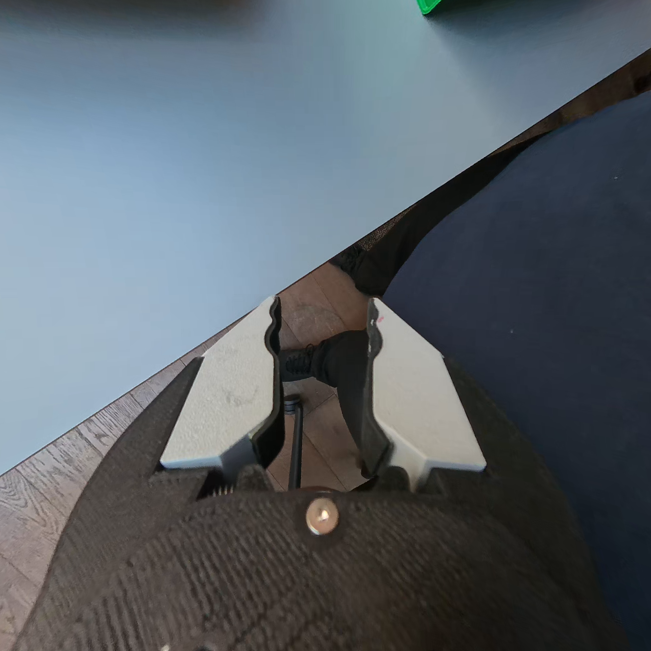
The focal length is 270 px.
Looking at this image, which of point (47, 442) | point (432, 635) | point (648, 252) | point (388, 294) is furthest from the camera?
point (388, 294)

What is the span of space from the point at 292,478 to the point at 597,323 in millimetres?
828

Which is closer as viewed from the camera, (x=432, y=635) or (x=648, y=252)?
(x=432, y=635)

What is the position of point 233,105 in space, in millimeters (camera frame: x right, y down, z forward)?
(-53, -128, 159)

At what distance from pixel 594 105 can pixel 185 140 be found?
194.9cm

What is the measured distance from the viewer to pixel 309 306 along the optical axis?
93.3 cm

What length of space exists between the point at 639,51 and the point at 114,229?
1.450 feet

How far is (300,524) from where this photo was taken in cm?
4.9

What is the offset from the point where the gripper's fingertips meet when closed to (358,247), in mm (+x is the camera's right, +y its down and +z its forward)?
(110, -249, 766)

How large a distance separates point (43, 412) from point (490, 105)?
344 millimetres

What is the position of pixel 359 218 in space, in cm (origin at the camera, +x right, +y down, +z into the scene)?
(2.3, -7.1, 18.0)

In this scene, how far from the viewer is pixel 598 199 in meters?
0.130

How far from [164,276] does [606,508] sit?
21.2 centimetres

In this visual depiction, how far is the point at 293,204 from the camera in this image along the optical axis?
0.169 metres

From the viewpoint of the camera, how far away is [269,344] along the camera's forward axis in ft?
0.327

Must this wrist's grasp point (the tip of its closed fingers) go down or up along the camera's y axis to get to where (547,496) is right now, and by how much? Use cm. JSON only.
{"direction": "down", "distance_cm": 5.0}

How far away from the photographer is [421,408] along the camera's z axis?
2.94 inches

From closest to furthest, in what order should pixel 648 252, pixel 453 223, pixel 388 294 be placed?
pixel 648 252
pixel 453 223
pixel 388 294

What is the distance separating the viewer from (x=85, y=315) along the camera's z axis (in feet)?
0.470

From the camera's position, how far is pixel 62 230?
14.0 cm

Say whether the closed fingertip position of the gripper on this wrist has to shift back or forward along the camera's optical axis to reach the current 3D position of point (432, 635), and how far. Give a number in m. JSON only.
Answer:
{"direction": "back", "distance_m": 0.115}

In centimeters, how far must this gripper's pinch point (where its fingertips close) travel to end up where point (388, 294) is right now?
7.7

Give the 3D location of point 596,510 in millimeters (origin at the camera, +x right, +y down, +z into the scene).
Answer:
(91, 62, 91)

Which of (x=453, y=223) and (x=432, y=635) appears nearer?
(x=432, y=635)

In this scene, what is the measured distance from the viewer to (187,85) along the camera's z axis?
152mm

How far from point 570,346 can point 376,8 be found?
23.6 cm

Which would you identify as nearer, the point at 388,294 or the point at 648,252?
the point at 648,252
